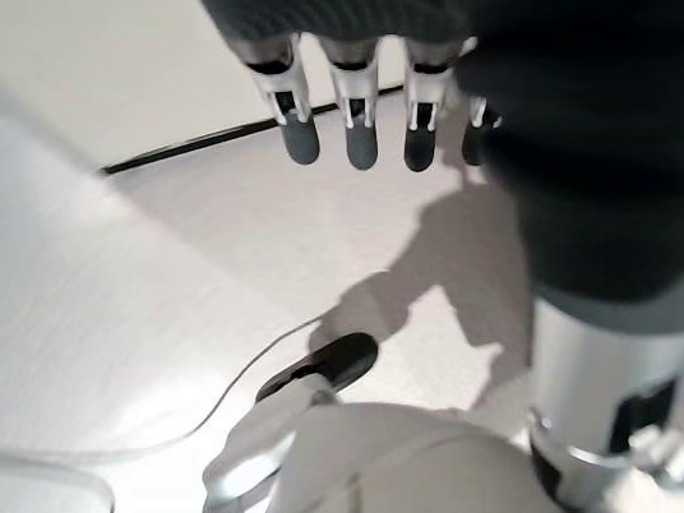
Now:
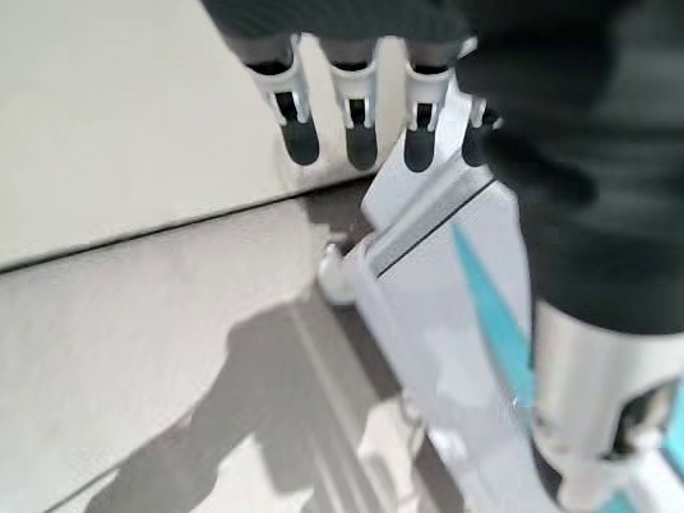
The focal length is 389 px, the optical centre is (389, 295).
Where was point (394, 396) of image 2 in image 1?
hidden
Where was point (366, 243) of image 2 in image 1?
hidden
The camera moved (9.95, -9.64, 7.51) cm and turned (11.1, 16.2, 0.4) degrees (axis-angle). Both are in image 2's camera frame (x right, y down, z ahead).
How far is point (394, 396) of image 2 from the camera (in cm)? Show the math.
Match in image 1: hidden, so can't triangulate
Depth ≈ 64.0 cm
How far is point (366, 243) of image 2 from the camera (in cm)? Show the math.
Match in image 1: hidden, so can't triangulate
Depth ≈ 51.4 cm
